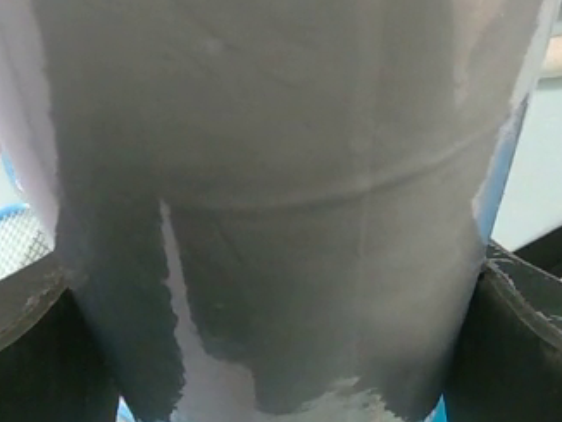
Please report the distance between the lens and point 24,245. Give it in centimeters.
Somewhere near 63.8 cm.
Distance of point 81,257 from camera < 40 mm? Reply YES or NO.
NO
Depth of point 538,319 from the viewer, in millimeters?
85 mm or so.
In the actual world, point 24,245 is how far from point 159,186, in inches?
Close to 24.2 in.
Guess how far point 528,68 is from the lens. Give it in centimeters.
That's 7.0 cm.
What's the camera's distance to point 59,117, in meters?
Approximately 0.064 m.
